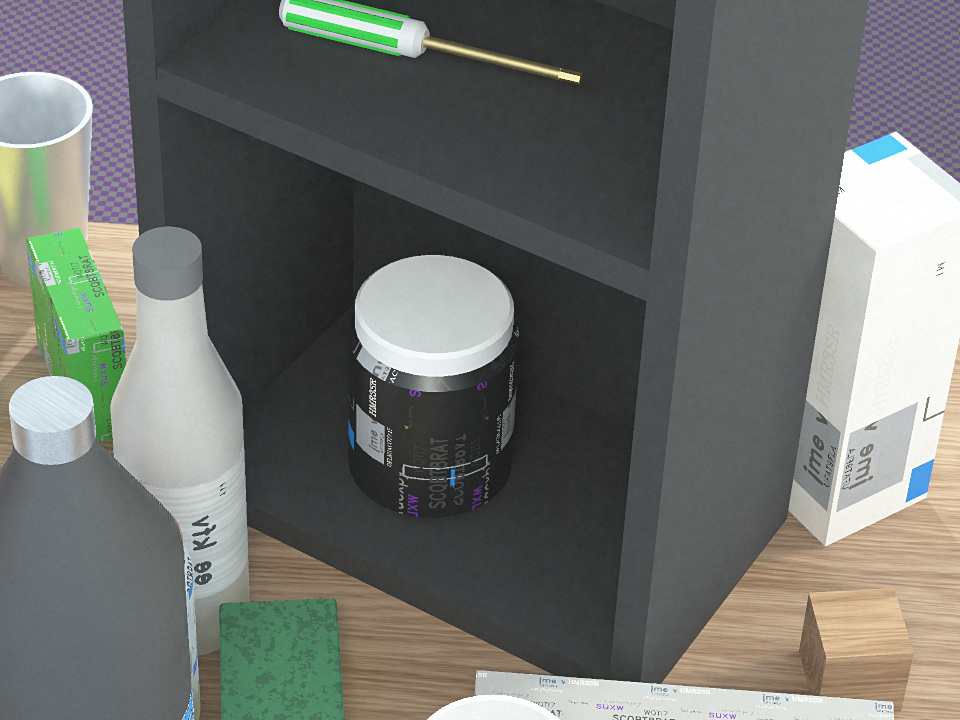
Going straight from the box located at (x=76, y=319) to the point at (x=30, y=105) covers 0.6 ft.
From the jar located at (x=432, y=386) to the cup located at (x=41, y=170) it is 0.9 ft.
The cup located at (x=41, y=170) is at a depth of 4.6 ft.
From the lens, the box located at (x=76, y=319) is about 4.4 ft away.
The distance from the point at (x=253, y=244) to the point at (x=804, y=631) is 1.1 ft.
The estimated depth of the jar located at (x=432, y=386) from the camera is 4.1 ft.
